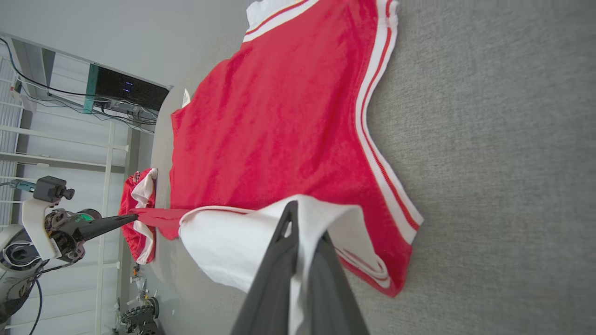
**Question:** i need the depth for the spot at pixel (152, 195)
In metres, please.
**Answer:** 0.508

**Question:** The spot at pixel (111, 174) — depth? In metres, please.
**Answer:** 1.960

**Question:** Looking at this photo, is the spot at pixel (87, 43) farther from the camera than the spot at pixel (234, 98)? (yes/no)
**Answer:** yes

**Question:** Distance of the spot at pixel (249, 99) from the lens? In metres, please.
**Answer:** 0.235

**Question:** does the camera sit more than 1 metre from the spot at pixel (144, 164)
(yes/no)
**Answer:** yes

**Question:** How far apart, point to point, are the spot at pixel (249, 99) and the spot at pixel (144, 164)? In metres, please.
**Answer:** 2.134

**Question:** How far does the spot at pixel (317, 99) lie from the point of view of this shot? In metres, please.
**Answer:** 0.169

